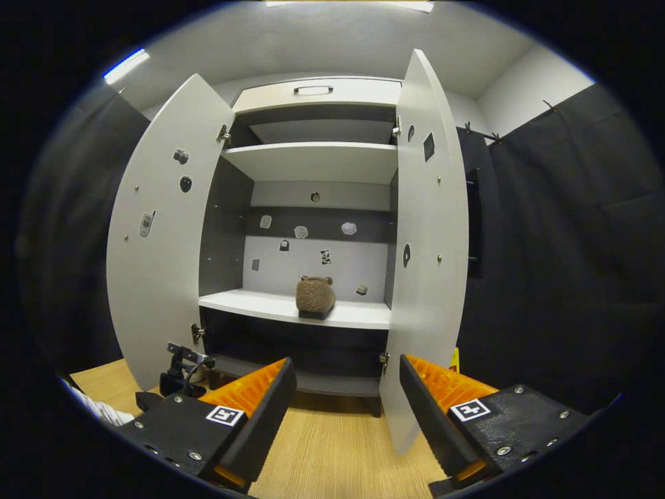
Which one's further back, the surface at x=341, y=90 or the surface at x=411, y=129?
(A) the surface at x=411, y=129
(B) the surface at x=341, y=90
B
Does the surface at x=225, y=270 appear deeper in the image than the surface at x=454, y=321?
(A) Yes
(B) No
A
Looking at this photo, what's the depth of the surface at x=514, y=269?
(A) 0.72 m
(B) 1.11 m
A
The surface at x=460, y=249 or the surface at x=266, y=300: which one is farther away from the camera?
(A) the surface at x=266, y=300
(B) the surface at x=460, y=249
A
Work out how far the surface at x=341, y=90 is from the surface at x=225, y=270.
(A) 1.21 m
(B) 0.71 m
B
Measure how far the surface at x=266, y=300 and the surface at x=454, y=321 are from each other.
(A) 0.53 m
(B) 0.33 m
A
